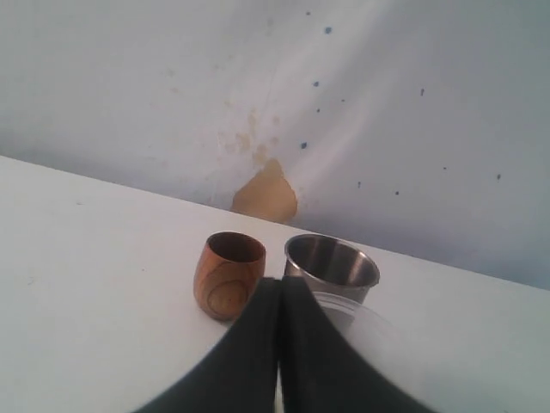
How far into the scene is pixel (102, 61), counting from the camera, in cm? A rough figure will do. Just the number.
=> 66
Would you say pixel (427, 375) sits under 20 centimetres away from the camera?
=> nope
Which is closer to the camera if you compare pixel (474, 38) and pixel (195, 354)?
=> pixel (195, 354)
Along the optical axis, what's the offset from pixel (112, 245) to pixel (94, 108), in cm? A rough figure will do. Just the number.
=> 16
